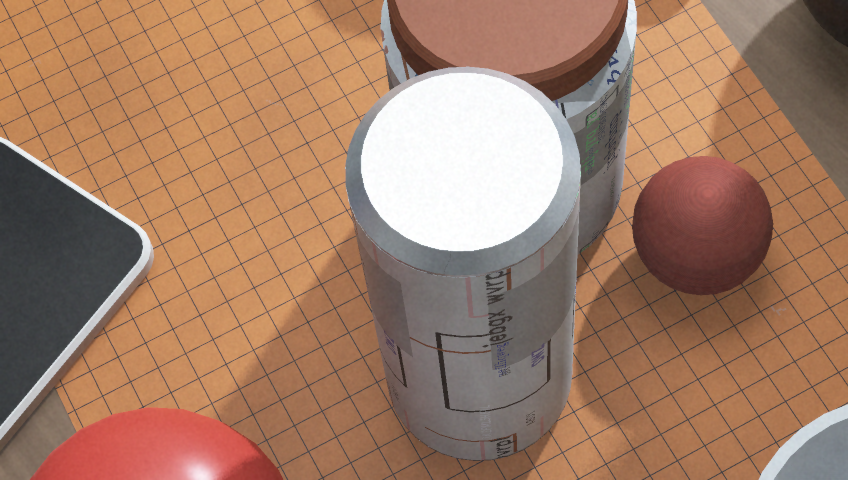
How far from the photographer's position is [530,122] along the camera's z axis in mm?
412

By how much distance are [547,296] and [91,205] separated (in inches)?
7.04

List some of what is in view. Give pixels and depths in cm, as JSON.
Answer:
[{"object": "ball", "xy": [702, 225], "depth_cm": 50.4}]

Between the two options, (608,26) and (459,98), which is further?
(608,26)

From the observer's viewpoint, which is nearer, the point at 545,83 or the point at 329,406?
the point at 545,83

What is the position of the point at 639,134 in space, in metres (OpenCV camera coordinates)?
(0.066, -0.032, 0.561)

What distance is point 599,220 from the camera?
0.530 metres

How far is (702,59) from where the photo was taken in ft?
1.872

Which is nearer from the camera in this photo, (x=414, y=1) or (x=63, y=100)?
(x=414, y=1)

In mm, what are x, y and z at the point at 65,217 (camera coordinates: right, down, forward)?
(-108, -7, 550)

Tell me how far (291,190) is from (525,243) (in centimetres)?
17.1

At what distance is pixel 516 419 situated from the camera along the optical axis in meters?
0.490

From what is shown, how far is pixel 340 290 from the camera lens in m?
0.544

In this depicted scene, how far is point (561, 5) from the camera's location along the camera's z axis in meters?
0.450

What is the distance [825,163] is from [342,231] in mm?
147

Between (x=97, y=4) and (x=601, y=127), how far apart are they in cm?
19.6

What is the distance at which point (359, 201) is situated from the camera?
0.408 meters

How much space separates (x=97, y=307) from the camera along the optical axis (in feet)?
1.761
